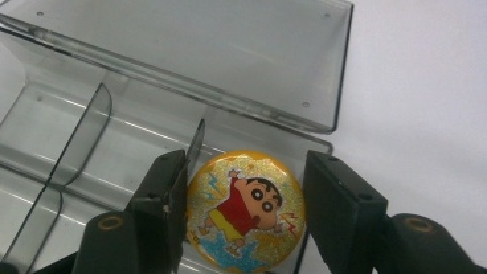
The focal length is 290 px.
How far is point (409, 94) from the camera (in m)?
0.19
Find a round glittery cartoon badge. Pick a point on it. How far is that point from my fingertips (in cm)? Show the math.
Where the fingertips would meet: pixel (239, 180), depth ≈ 11.2 cm
Round glittery cartoon badge: pixel (245, 195), depth ≈ 8.6 cm
Ahead = object depth - fingertip depth = 8.6 - 11.2 = -2.6 cm
Right of the fingertips ≈ 0.0 cm
Down from the fingertips ≈ 0.2 cm
Straight-line distance = √(ahead² + right² + down²) = √((-2.6)² + 0.0² + 0.2²) = 2.6 cm
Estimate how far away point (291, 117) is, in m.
0.13
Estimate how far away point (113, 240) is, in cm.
6.1
